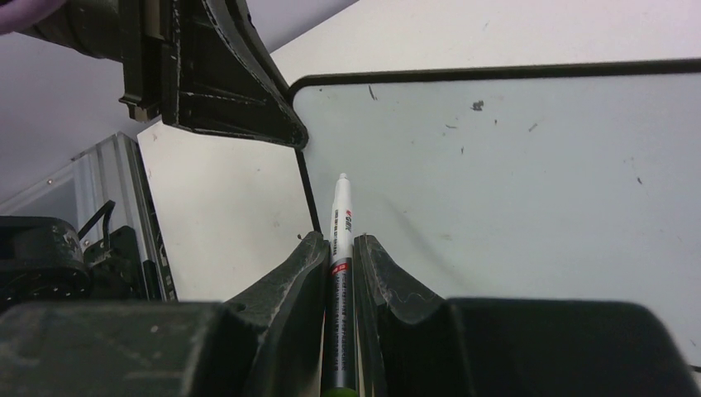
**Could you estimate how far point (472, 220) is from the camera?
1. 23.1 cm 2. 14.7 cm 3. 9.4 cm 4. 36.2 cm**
1.

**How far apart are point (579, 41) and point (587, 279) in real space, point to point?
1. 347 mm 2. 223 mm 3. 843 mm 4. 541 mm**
1.

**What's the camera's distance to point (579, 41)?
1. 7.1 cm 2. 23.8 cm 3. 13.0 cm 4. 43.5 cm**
4.

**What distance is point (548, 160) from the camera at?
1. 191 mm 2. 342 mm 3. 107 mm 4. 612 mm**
1.

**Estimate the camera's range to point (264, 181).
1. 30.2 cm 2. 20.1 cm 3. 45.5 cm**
3.

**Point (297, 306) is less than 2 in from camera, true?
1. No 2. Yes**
1.

